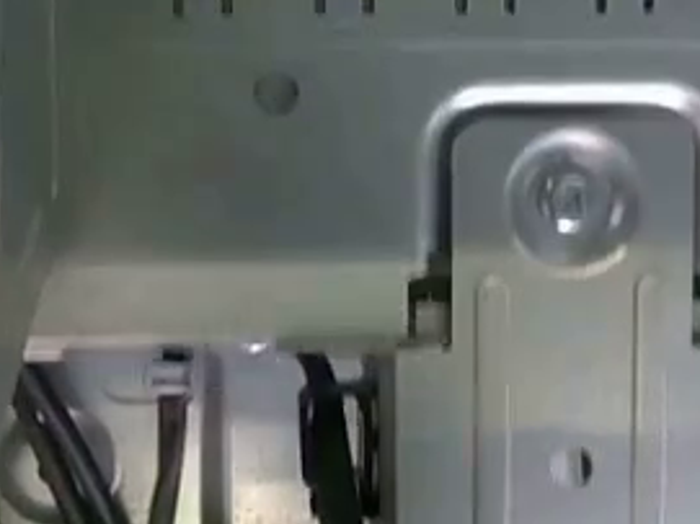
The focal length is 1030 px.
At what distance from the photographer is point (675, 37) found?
0.476ft

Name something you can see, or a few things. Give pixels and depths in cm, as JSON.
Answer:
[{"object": "folded grey steel bracket", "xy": [566, 429], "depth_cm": 14.4}]

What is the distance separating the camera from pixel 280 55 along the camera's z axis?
14.1cm

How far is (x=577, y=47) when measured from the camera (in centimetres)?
14.4

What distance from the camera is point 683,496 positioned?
146 millimetres

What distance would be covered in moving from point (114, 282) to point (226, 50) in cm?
3.5

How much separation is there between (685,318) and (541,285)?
2.1 cm

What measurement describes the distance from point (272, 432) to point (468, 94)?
0.391 feet

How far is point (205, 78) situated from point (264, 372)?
11.0 centimetres

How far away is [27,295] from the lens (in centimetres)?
11.7

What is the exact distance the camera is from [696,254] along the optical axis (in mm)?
147

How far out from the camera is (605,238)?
5.70 inches

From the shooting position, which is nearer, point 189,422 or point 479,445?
point 479,445

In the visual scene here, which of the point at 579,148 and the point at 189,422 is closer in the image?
the point at 579,148

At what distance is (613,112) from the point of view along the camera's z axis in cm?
14.5

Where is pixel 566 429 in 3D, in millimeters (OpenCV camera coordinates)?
(30, 24, 144)

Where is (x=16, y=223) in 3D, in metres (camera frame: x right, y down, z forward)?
(-0.038, -0.004, 0.114)
